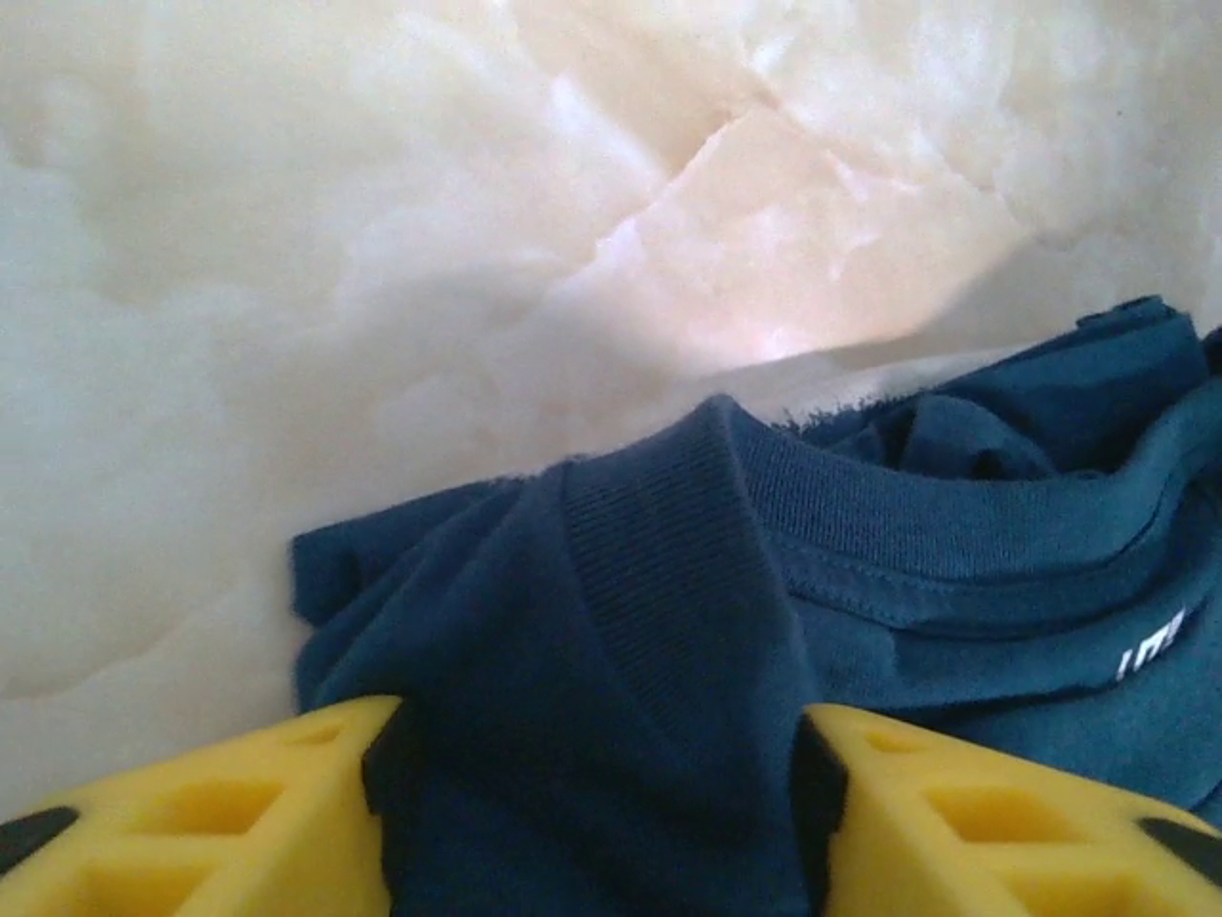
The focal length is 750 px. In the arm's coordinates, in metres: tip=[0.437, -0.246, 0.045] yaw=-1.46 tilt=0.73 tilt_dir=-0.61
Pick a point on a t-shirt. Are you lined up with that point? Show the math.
T-shirt: pixel (650, 631)
Where the gripper would land if lowered straight down: (604, 739)
Error right in the picture ≈ 0.003 m
Error up in the picture ≈ 0.014 m
Picture right, in the arm's axes = (cos(yaw), sin(yaw)) = (cos(-1.46), sin(-1.46)) = (0.111, -0.994)
Picture up, in the arm's axes = (-sin(yaw), cos(yaw)) = (0.994, 0.111)
Move = error right × picture right + error up × picture up = 0.003 × (0.111, -0.994) + 0.014 × (0.994, 0.111) = (0.014, -0.001) m
Target = tip + move = (0.437, -0.246) + (0.014, -0.001) = (0.451, -0.247) m
Distance to move = √(0.014² + (-0.001)²) = 0.014 m
Lined up (within 0.02 m)? 0.014 < 0.02, so yes
